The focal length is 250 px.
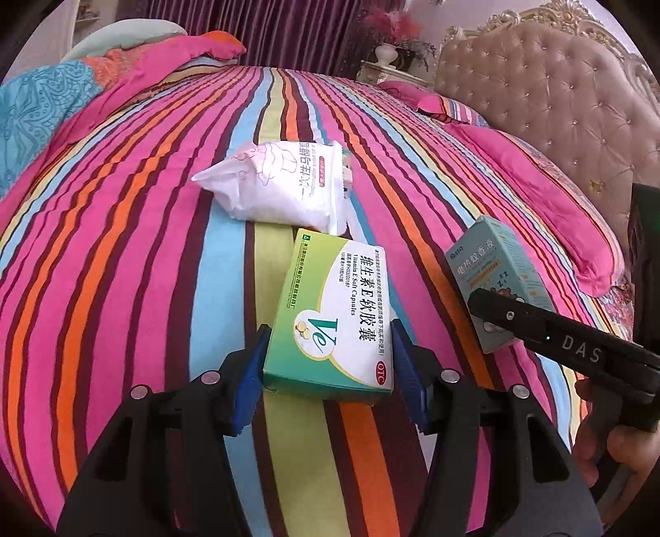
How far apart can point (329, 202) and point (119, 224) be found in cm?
17.8

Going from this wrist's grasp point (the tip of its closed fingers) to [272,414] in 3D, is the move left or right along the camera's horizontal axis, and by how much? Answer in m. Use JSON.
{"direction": "left", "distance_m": 0.028}

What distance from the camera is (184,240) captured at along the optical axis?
163 millimetres

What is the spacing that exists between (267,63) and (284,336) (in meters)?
2.746

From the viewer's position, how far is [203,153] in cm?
24.5

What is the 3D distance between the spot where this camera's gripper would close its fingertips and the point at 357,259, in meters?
0.043

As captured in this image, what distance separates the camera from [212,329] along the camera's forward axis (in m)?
0.129

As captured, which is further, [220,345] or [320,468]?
[220,345]

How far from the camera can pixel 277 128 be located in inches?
12.83

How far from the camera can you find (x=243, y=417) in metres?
0.066

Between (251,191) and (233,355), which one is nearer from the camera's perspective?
(233,355)

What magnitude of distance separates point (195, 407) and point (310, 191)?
16.2cm

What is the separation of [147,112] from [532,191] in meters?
0.886

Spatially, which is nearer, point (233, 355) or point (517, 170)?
point (233, 355)

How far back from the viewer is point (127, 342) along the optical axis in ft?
0.349

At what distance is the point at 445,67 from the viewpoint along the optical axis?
1.052m

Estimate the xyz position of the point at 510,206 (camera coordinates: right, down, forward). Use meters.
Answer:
(0.349, -0.123, 0.391)

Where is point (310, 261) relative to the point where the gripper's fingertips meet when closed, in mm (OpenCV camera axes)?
(-9, -39, -9)

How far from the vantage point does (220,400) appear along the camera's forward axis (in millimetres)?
65

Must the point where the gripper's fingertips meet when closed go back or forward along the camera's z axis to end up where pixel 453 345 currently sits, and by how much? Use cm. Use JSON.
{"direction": "forward", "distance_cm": 2.9}

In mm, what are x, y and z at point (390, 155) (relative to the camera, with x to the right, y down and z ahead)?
(96, -179, 363)

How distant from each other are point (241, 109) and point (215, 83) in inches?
13.28

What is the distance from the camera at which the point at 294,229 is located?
19.6 cm

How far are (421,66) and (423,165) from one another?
6.038 feet

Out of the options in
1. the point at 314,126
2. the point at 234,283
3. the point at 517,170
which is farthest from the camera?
the point at 517,170

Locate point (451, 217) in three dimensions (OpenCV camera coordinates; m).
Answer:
(0.146, -0.063, 0.277)

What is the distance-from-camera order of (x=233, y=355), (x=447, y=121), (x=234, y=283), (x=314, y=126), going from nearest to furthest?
(x=233, y=355)
(x=234, y=283)
(x=314, y=126)
(x=447, y=121)
